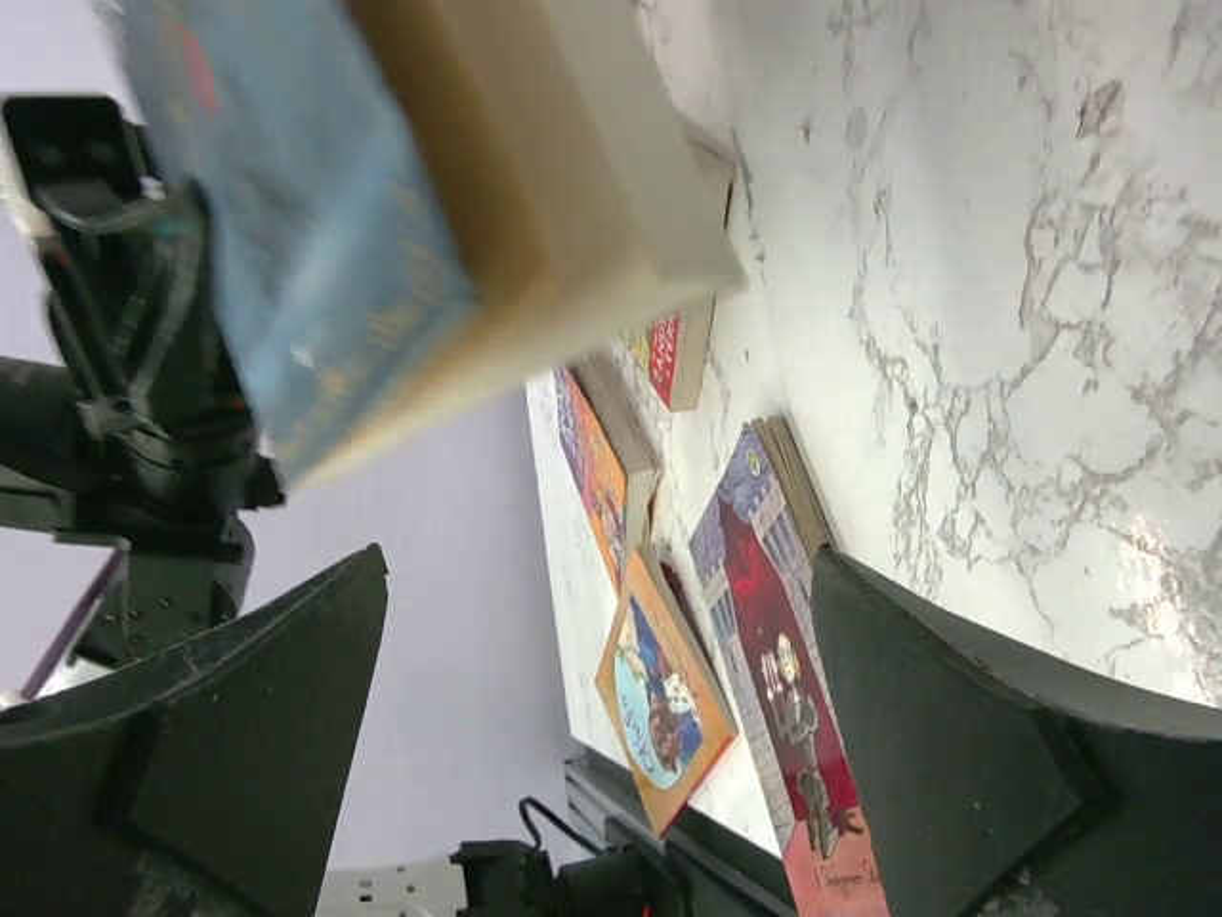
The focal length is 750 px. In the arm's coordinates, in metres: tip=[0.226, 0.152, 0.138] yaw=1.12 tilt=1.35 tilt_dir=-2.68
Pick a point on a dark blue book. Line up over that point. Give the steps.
Dark blue book: pixel (340, 285)
Going straight down, the gripper lands at: (1093, 509)
Gap right in the picture ≈ -0.022 m
Gap up in the picture ≈ 0.055 m
Picture right, in the arm's axes = (cos(yaw), sin(yaw)) = (cos(1.12), sin(1.12)) = (0.436, 0.900)
Picture up, in the arm's axes = (-sin(yaw), cos(yaw)) = (-0.900, 0.436)
Move = gap right × picture right + gap up × picture up = -0.022 × (0.436, 0.900) + 0.055 × (-0.900, 0.436) = (-0.059, 0.004) m
Target = tip + move = (0.226, 0.152) + (-0.059, 0.004) = (0.167, 0.156) m
Distance to move = √((-0.059)² + 0.004²) = 0.059 m
Lined up already (within 0.02 m)? 0.059 ≥ 0.02, so no
